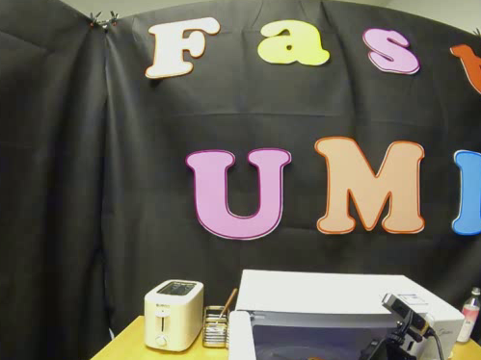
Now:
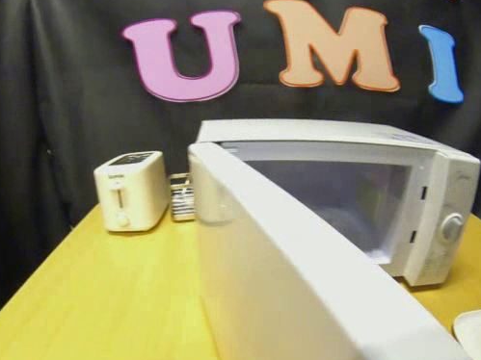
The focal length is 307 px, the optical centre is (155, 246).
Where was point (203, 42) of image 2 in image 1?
[255, 182]
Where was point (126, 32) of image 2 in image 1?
[190, 159]
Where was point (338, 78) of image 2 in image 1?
[369, 224]
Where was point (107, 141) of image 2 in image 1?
[156, 261]
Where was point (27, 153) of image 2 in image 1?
[85, 258]
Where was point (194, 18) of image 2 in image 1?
[251, 155]
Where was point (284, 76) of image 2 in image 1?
[321, 223]
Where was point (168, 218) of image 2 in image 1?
[199, 342]
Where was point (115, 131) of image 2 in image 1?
[165, 252]
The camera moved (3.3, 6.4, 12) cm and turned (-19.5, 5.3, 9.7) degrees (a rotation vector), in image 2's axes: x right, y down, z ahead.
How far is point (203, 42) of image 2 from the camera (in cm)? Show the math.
Same point in image 1: (255, 182)
Lens distortion: too large to triangulate
Depth by eye: about 59.8 cm
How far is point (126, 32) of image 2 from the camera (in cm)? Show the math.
Same point in image 1: (190, 159)
Lens distortion: too large to triangulate
Depth by eye: about 60.7 cm
